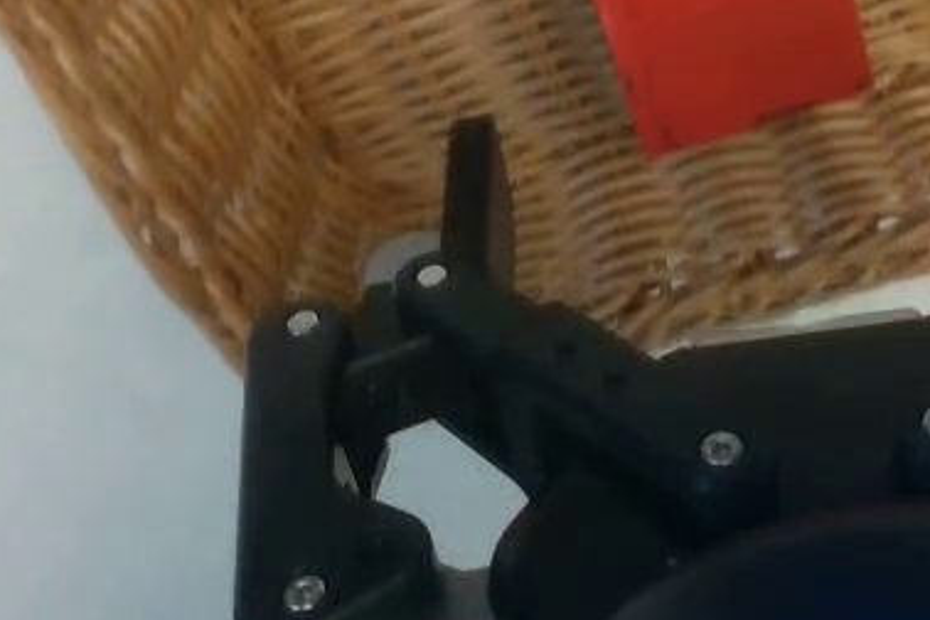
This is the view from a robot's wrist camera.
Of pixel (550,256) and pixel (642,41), pixel (642,41) is higher.
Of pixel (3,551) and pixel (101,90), pixel (3,551) is lower.
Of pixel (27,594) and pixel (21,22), pixel (27,594) is lower.
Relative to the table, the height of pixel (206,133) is 1.4 inches.
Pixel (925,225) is 1.7 inches above the table.
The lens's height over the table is 13.5 inches.
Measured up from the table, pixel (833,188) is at 1.1 inches.
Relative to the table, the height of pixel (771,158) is 0.8 inches.
